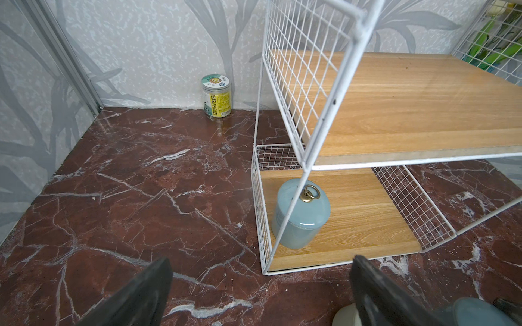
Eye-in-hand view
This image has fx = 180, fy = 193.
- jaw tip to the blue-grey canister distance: 17.9cm
